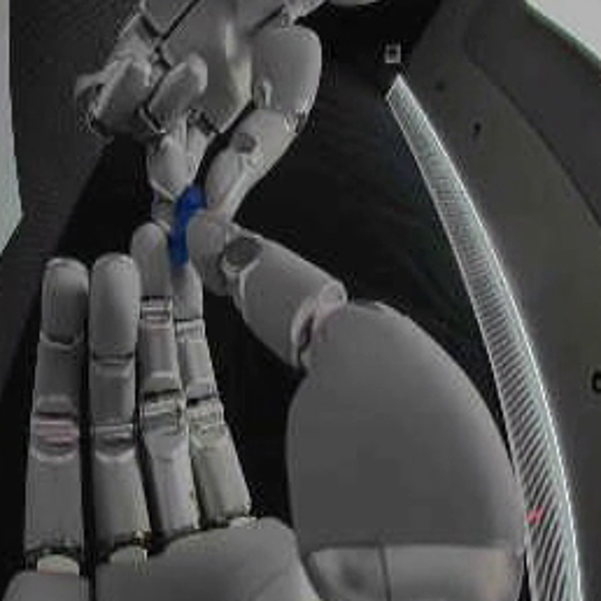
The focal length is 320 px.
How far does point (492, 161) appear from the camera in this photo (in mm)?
1774

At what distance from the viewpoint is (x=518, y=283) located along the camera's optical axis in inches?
60.67

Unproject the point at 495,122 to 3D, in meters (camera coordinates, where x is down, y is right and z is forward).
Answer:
(-0.940, 1.280, 1.768)

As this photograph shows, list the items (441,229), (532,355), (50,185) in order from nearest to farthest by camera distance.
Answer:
(50,185) < (532,355) < (441,229)

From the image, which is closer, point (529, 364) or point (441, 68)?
point (529, 364)

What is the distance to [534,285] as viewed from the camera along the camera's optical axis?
1449 millimetres

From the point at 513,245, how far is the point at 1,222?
2047 millimetres

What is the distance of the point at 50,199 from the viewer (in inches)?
11.89

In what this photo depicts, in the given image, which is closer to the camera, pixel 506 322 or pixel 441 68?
pixel 506 322

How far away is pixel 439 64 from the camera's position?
2280 mm

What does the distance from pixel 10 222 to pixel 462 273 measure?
2.076 meters

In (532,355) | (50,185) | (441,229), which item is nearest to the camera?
(50,185)

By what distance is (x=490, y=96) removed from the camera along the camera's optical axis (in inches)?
70.96

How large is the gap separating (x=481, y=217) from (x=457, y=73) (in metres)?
1.010

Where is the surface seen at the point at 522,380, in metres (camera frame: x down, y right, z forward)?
(0.296, 1.150, 1.388)

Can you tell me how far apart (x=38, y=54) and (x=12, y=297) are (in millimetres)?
200

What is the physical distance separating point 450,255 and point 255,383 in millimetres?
1548

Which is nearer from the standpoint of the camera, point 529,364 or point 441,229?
point 529,364

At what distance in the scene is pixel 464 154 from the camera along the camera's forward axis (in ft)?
6.555

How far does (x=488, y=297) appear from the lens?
1.670 metres

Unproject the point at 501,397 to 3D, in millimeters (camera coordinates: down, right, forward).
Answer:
(375, 1069, 1452)

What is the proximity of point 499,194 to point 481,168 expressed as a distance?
0.723 ft

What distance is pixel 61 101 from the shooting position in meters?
0.265
